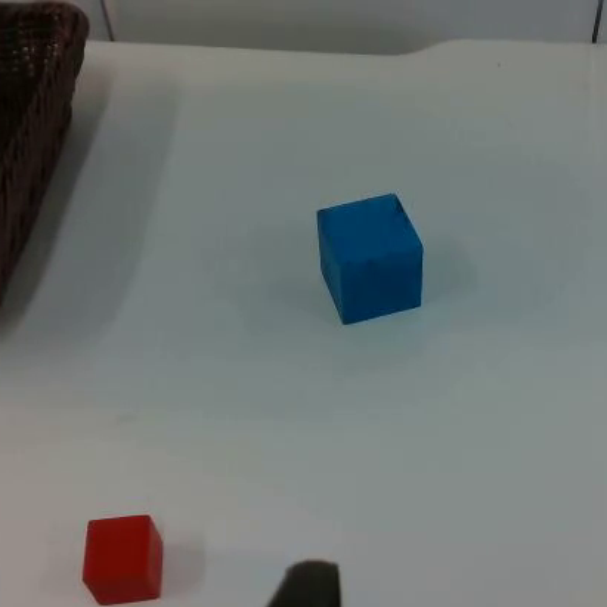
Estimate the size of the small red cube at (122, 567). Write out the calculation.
Actual span ≈ 4.0 cm
Endpoints: (122, 516), (122, 603)
Span in pixels = 603 - 516 = 87 px
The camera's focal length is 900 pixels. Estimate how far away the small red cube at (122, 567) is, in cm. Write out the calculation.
Depth = focal length * actual span / span in pixels = 900 * 4.0 / 87 = 41.4 cm
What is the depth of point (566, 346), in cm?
51.6
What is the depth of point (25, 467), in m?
0.470
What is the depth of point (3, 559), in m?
0.435
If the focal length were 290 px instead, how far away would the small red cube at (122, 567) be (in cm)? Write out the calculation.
Depth = focal length * actual span / span in pixels = 290 * 4.0 / 87 = 13.3 cm
